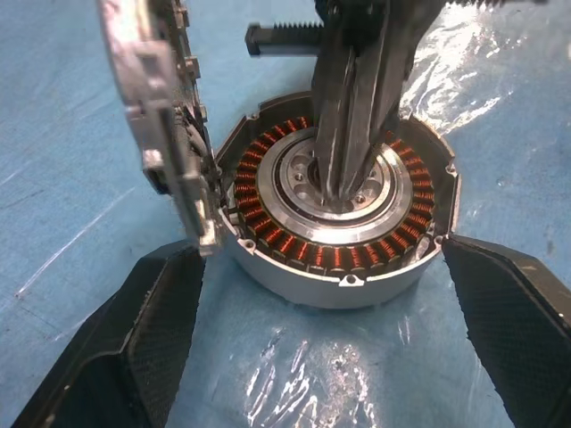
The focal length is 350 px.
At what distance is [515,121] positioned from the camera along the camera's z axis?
20.0 centimetres

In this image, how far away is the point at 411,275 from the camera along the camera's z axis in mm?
112

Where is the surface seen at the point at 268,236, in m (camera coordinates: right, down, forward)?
(-0.007, 0.007, 0.122)

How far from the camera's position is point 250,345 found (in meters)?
0.126

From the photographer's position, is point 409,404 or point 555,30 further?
point 555,30

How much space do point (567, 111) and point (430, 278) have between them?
15.5 cm

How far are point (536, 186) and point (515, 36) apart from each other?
0.159 m

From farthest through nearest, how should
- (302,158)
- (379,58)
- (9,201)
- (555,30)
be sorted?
(555,30), (9,201), (302,158), (379,58)

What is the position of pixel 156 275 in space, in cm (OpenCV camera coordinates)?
(-2.7, 1.2, 7.2)

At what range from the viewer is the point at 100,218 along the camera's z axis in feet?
0.516

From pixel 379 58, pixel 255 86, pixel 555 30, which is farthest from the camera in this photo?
pixel 555 30

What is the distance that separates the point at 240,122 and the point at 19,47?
220 mm

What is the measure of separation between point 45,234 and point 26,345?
0.161 feet

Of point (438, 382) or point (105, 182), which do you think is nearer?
point (438, 382)

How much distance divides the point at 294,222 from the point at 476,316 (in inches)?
2.47

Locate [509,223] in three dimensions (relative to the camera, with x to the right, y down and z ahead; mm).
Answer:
(101, 3, 157)

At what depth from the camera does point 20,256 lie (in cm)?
14.7

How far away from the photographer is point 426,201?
0.130 metres

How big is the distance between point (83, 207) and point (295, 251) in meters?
0.108

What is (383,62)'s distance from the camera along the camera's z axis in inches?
4.47

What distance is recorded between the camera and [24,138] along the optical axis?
194 millimetres

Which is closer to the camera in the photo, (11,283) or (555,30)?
(11,283)

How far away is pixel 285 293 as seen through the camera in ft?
0.400
